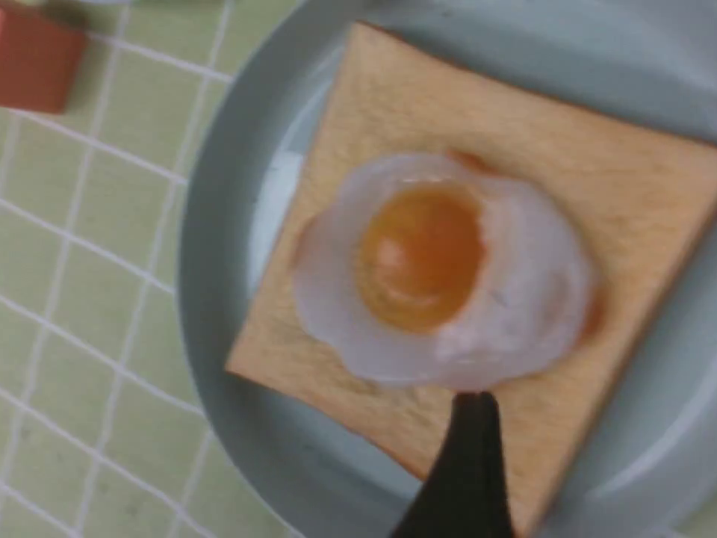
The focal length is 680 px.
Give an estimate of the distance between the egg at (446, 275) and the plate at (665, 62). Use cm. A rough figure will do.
about 8 cm
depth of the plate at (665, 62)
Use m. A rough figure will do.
about 0.17 m
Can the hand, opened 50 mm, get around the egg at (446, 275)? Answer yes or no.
no
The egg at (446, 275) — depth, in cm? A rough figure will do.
about 19 cm
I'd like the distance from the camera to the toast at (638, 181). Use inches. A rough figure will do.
about 7 in
